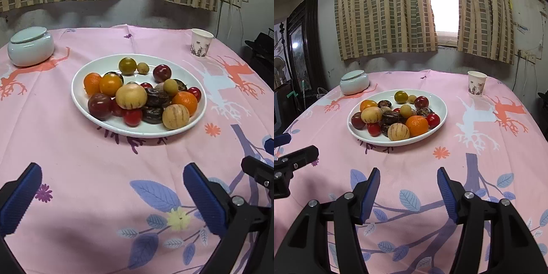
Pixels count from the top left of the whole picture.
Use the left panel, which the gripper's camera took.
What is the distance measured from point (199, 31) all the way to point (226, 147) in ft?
1.271

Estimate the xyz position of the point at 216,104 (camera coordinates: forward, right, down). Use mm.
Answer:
(353, 177, -65)

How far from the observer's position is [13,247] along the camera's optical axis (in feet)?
0.455

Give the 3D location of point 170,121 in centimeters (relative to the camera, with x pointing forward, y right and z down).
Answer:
(25.1, 4.9, -2.2)

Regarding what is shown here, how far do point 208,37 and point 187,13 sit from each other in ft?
2.454

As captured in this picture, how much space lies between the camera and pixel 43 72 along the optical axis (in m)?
0.352

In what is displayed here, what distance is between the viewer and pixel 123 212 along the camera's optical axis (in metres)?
0.200

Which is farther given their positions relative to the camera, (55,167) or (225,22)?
(225,22)

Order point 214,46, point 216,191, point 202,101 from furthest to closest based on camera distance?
point 214,46 → point 202,101 → point 216,191

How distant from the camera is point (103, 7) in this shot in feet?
2.703

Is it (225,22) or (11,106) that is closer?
(11,106)

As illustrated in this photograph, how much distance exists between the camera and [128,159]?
0.247 metres

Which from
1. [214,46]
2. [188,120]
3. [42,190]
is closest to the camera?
[42,190]

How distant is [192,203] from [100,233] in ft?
0.401

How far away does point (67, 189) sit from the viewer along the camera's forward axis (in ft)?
0.674

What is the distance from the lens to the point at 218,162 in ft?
0.853

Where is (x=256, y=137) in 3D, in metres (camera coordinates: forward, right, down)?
(0.302, 0.251, 0.010)

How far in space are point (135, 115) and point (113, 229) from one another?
0.162 meters

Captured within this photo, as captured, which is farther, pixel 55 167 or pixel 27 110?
pixel 27 110

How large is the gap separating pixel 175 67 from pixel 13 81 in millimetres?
387

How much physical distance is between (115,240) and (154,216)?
55 millimetres

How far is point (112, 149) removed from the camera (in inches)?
9.97

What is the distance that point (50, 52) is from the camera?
39.3 centimetres
